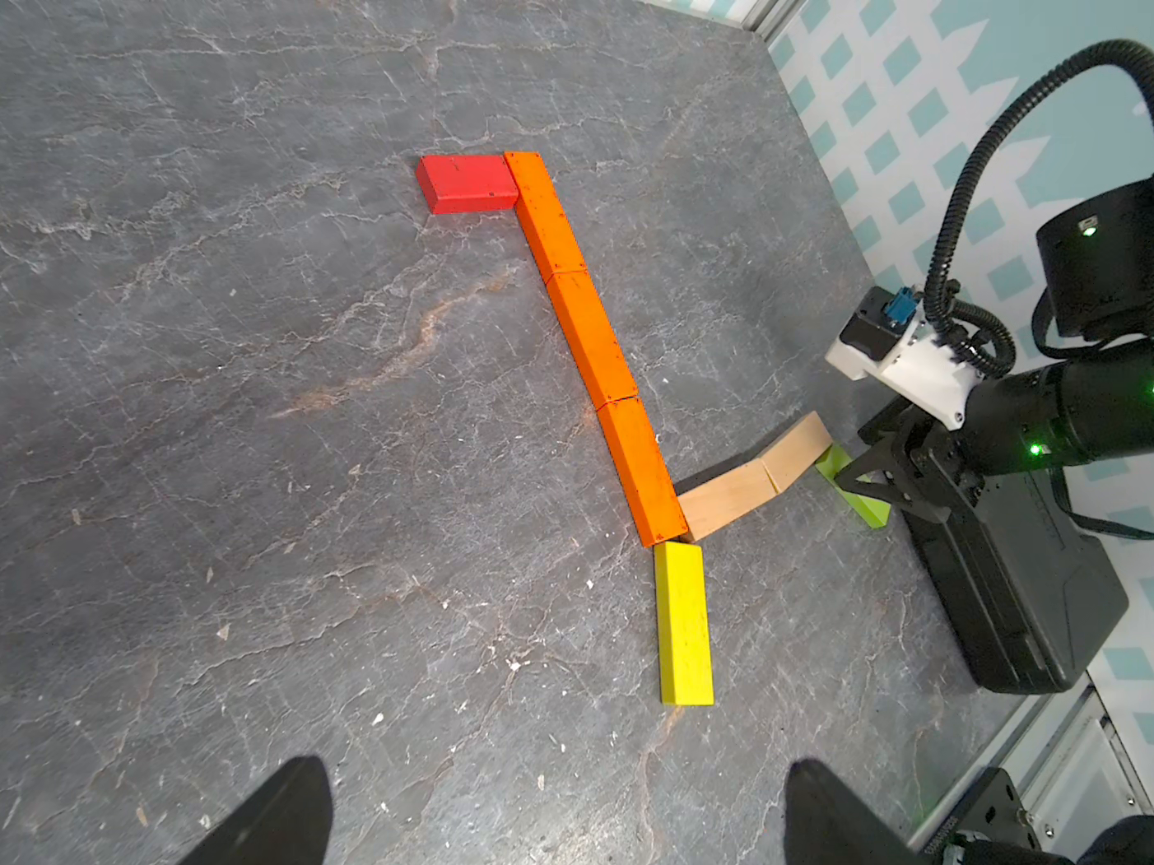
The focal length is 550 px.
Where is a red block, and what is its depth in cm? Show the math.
Position in the image: (465, 183)
Edges: (420, 184), (515, 184)
Apparent size = 515 - 420 = 95 px
Actual size: about 6.4 cm
Depth = focal length * actual size / apparent size = 550 * 6.4 / 95 = 37.1 cm
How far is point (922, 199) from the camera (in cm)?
59.2
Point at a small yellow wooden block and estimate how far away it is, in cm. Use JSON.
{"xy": [679, 560], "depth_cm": 34.2}
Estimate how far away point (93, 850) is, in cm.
19.8
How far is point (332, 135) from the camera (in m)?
0.333
